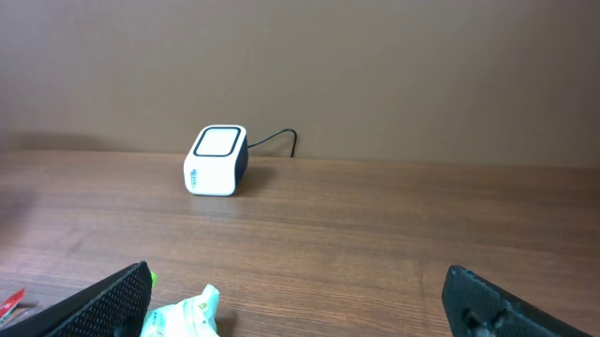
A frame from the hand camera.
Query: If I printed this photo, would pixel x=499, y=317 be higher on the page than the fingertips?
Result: No.
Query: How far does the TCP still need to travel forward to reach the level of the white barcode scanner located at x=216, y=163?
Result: Close to 37.8 cm.
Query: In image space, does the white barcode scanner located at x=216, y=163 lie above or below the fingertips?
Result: In the photo, the white barcode scanner located at x=216, y=163 is above the fingertips.
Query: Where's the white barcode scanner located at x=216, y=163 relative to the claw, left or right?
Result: The white barcode scanner located at x=216, y=163? left.
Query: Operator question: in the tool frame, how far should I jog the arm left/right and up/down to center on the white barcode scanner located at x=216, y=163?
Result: It's 13.4 cm left and 12.7 cm down.
